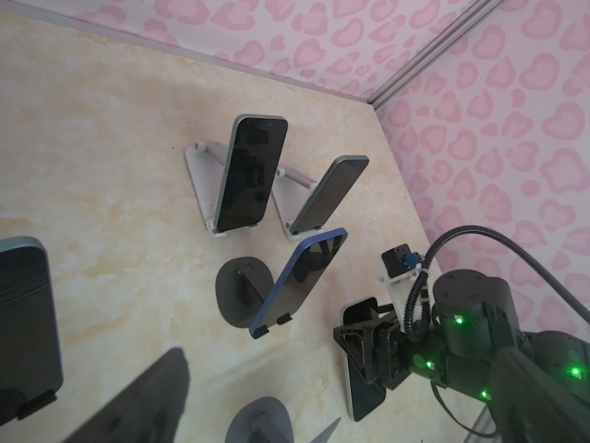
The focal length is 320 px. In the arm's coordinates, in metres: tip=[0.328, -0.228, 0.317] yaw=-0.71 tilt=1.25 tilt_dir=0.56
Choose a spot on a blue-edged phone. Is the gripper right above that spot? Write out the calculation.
Blue-edged phone: at (312, 257)
Going straight down, the gripper lands at: (105, 421)
Gap right in the image ≈ 0.104 m
Gap up in the image ≈ 0.123 m
Image right, in the arm's axes = (cos(yaw), sin(yaw)) = (cos(-0.71), sin(-0.71)) = (0.758, -0.652)
Image up, in the arm's axes = (-sin(yaw), cos(yaw)) = (0.652, 0.758)
Move = gap right × image right + gap up × image up = 0.104 × (0.758, -0.652) + 0.123 × (0.652, 0.758) = (0.159, 0.025) m
New position = tip + move = (0.328, -0.228) + (0.159, 0.025) = (0.487, -0.203) m
Length of the move = √(0.159² + 0.025²) = 0.161 m
Lined up (within 0.02 m)? 0.161 ≥ 0.02, so no
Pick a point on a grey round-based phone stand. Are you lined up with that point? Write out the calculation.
Grey round-based phone stand: at (245, 276)
Going straight down, the gripper lands at: (105, 421)
Gap right in the image ≈ 0.101 m
Gap up in the image ≈ 0.148 m
Image right, in the arm's axes = (cos(yaw), sin(yaw)) = (cos(-0.71), sin(-0.71)) = (0.758, -0.652)
Image up, in the arm's axes = (-sin(yaw), cos(yaw)) = (0.652, 0.758)
Move = gap right × image right + gap up × image up = 0.101 × (0.758, -0.652) + 0.148 × (0.652, 0.758) = (0.173, 0.046) m
New position = tip + move = (0.328, -0.228) + (0.173, 0.046) = (0.501, -0.182) m
Length of the move = √(0.173² + 0.046²) = 0.179 m
Lined up (within 0.02 m)? 0.179 ≥ 0.02, so no
